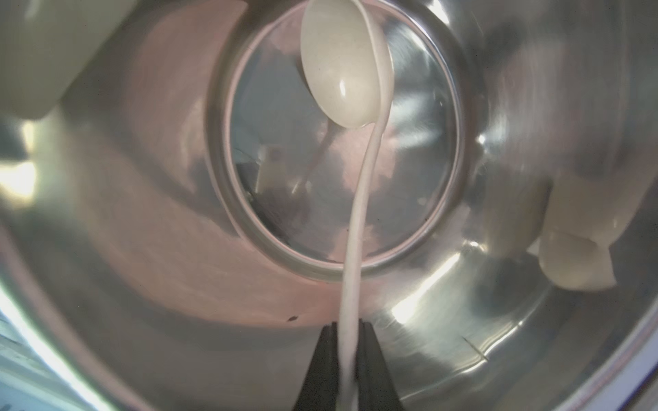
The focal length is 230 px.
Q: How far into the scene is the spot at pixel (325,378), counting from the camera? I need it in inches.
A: About 2.5 in.
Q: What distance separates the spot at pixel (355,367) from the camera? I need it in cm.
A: About 7.6 cm.
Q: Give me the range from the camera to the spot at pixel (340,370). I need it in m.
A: About 0.073 m.
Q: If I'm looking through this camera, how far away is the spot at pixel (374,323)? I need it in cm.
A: About 18.6 cm.
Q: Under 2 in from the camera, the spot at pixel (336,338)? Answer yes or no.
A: No.
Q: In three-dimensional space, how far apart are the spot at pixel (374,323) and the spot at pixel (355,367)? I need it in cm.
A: About 12.0 cm.
